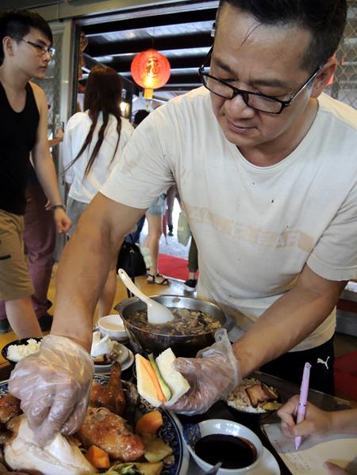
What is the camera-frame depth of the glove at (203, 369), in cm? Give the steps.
Edges: (165, 404), (235, 357)
Actual span across the line of sight ~ 14.6 cm
Apparent span = sqrt((235 - 165)**2 + (404 - 357)**2) = 84 px
Focal length ~ 380 px
Depth = focal length * actual span / apparent span = 380 * 14.6 / 84 = 66.0 cm
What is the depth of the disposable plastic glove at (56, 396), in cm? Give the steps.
Edges: (46, 336), (46, 444)
Actual span across the line of sight ~ 15.3 cm
Apparent span = 444 - 336 = 108 px
Depth = focal length * actual span / apparent span = 380 * 15.3 / 108 = 53.8 cm
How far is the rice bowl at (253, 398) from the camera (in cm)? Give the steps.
Edges: (225, 399), (278, 399)
Actual span across the line of sight ~ 9.7 cm
Apparent span = 278 - 225 = 53 px
Depth = focal length * actual span / apparent span = 380 * 9.7 / 53 = 69.5 cm
